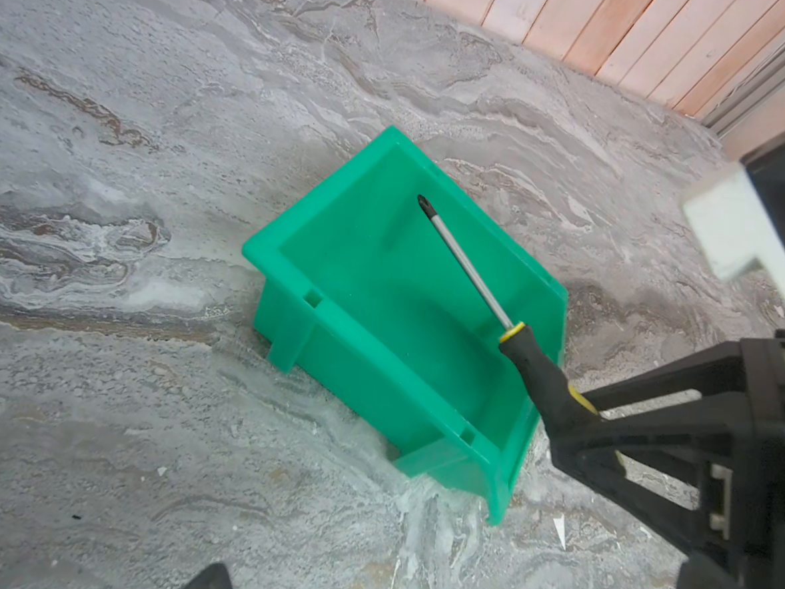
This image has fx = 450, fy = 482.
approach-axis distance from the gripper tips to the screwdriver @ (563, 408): 91mm
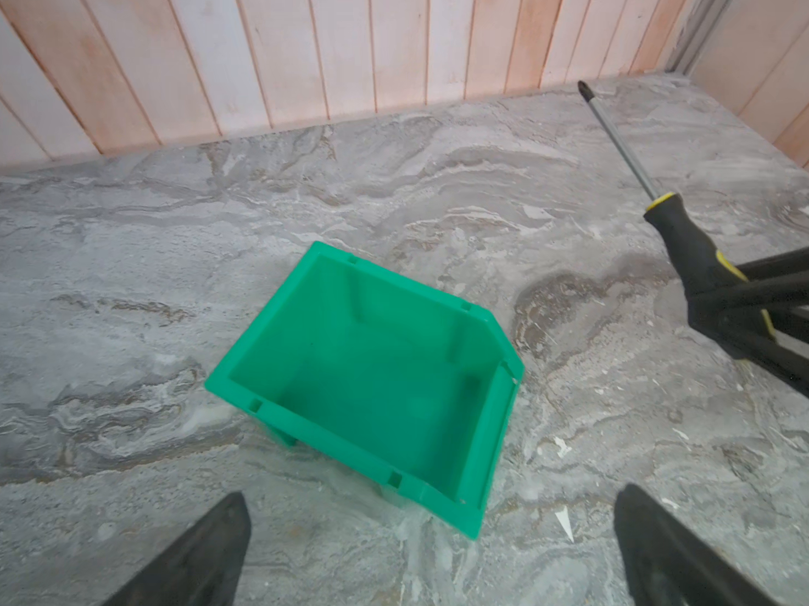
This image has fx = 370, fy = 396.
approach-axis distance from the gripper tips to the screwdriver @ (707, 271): 87mm
